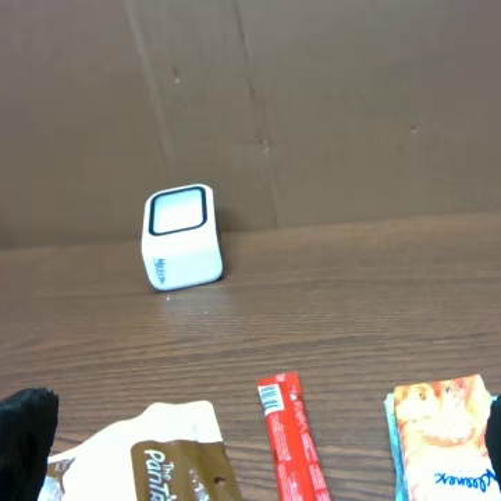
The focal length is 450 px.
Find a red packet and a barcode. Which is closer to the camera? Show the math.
Red packet: at (297, 461), depth ≈ 28.3 cm
Barcode: at (269, 391), depth ≈ 34.2 cm
Comparison: 28.3 < 34.2
Closer: red packet
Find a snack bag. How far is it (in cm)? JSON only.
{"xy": [155, 458], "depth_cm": 28.5}
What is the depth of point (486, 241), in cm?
50.7
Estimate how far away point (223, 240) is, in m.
0.648
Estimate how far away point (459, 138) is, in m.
0.542
